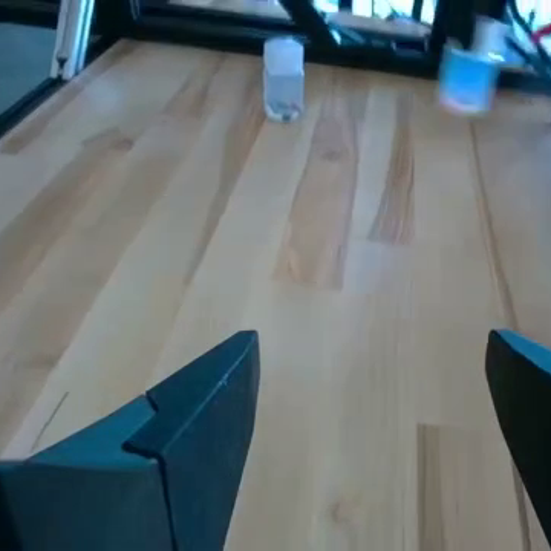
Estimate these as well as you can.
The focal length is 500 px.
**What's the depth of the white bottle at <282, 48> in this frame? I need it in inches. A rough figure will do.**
16 in

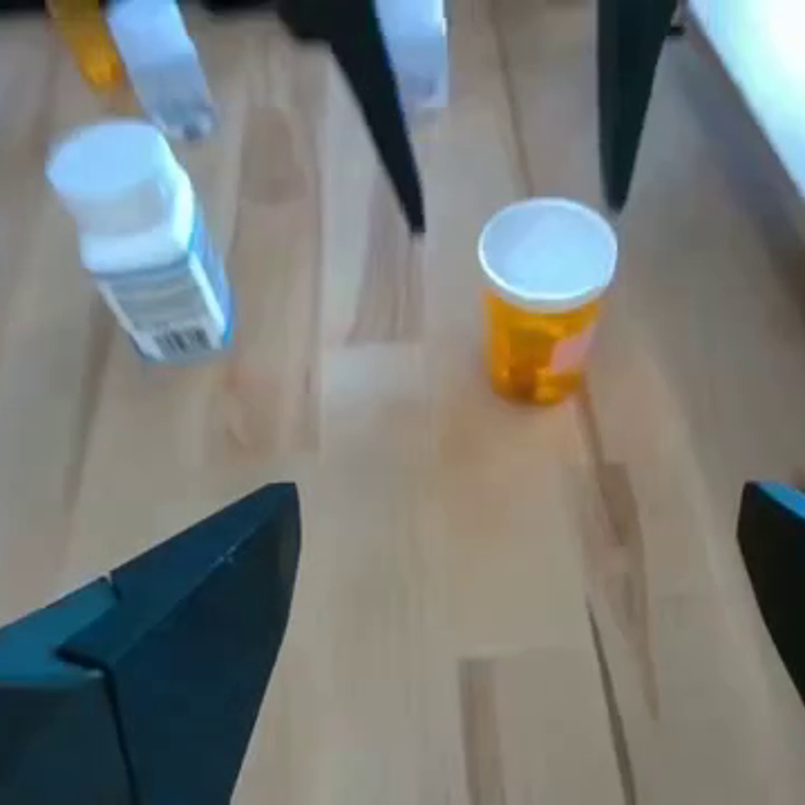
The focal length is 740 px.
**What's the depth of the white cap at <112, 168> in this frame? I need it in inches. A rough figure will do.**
9 in

